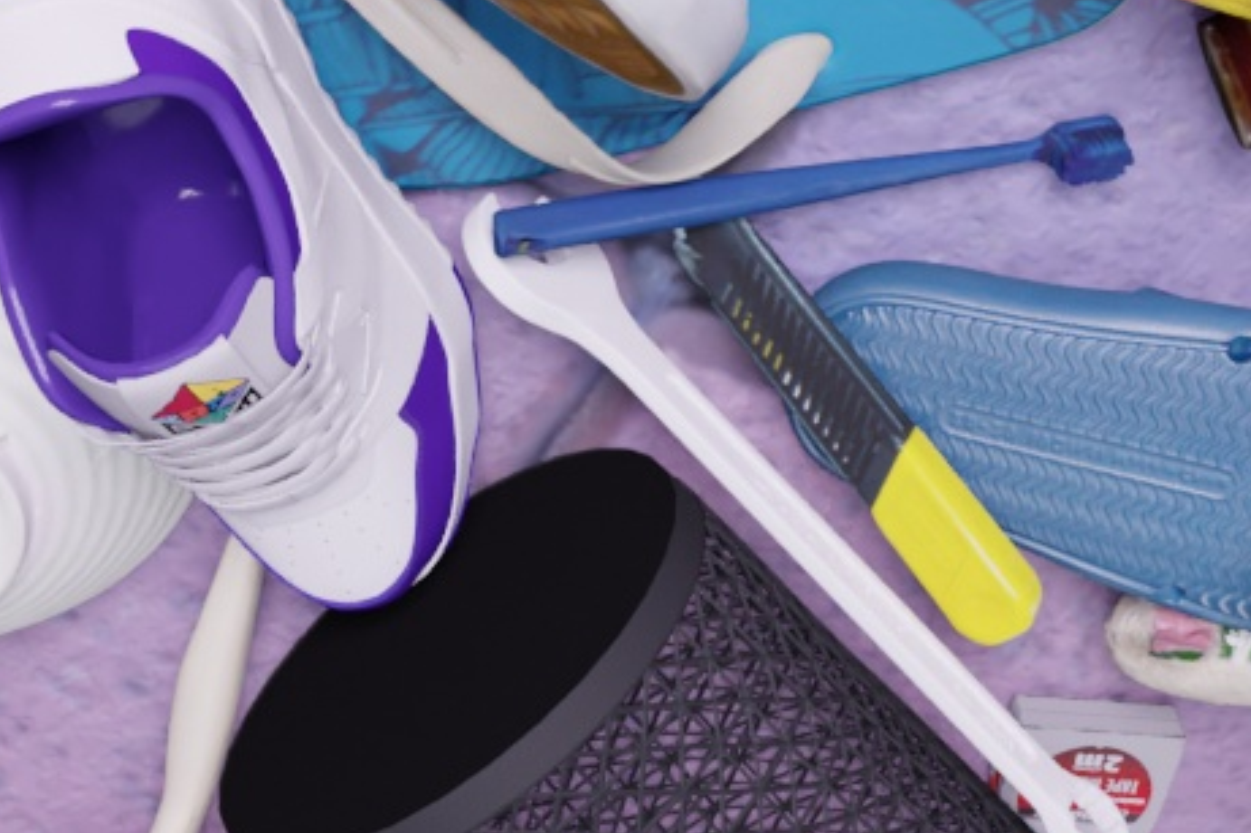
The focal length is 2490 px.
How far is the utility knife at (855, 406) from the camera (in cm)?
73.5
